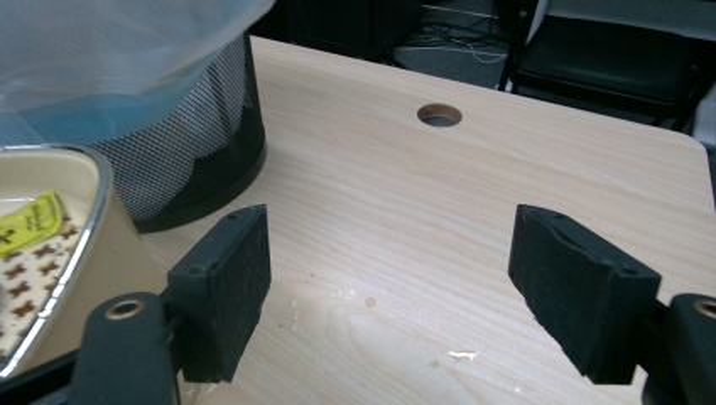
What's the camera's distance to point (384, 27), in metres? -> 1.820 metres or so.
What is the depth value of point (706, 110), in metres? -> That's 0.887 metres.
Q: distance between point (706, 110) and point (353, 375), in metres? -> I'd say 1.136 metres.
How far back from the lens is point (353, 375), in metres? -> 0.213 metres, roughly.
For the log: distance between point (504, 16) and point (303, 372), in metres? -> Roughly 2.277 metres.
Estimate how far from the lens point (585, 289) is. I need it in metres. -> Looks like 0.072 metres.
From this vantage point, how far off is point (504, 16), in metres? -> That's 2.002 metres.
